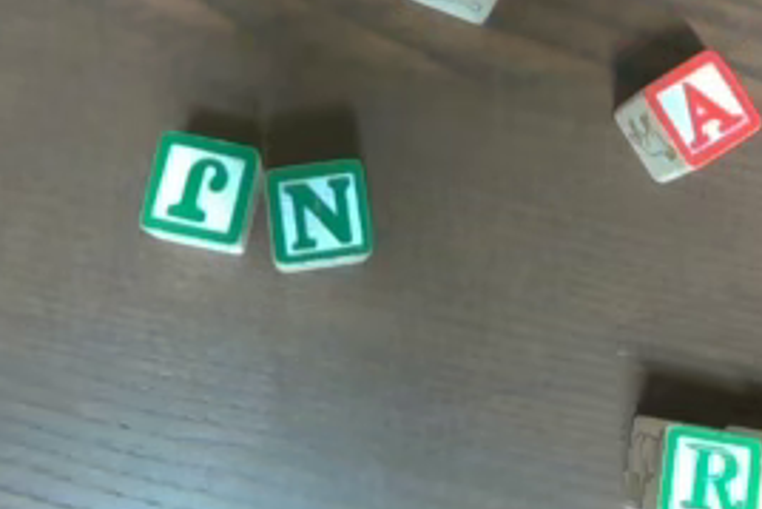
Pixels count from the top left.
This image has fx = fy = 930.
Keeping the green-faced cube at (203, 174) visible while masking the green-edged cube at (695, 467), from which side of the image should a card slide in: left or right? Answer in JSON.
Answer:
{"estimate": "right"}
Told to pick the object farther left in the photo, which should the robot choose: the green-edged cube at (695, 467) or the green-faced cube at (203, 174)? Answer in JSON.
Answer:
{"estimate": "the green-faced cube"}
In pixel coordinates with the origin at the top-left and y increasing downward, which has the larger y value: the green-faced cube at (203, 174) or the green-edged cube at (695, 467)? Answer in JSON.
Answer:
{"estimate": "the green-edged cube"}
